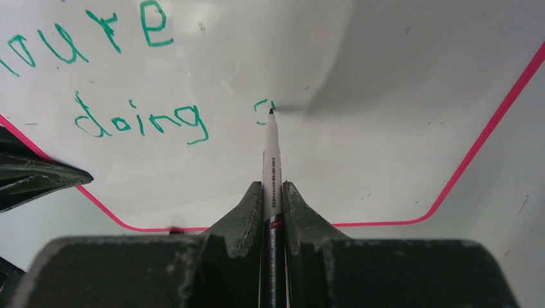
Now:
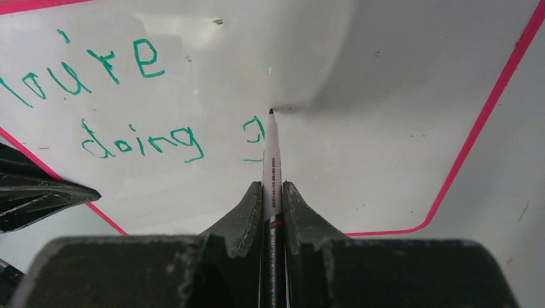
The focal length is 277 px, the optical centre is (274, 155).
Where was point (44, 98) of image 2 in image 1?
[32, 66]
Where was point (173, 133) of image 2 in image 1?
[177, 111]
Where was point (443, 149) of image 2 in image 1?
[459, 138]
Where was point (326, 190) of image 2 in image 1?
[333, 178]
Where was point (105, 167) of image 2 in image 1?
[99, 147]
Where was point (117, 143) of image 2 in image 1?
[114, 121]
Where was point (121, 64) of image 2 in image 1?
[124, 29]
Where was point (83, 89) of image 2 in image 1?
[79, 57]
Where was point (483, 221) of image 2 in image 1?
[484, 213]
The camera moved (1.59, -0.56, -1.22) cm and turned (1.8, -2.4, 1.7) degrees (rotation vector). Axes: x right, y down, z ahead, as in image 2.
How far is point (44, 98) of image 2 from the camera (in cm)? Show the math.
In image 1: (32, 66)
Lens distortion: small
Without the rotation = (32, 66) rotated by (-1.8, 2.4, -1.7) degrees = (51, 85)
Shift in y = 85 - 98 = -13 px
Pixels from centre = 85 - 155 = -70 px
Depth = (focal length * move down - pixels from centre * move ahead) / shift = (277 * (-0.56) - (-70) * (-1.22)) / (-13) = (-155.12 - 85.4) / (-13) = -240.52 / (-13) = 18.5 cm
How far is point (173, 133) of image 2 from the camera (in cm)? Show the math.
In image 1: (177, 111)
Lens distortion: small
Without the rotation = (177, 111) rotated by (-1.8, 2.4, -1.7) degrees = (189, 123)
Shift in x = 189 - 173 = 16 px
Pixels from centre = 189 - 274 = -85 px
Depth = (focal length * move right - pixels from centre * move ahead) / shift = (277 * 1.59 - (-85) * (-1.22)) / 16 = (440.43 - 103.7) / 16 = 336.73 / 16 = 21.0 cm
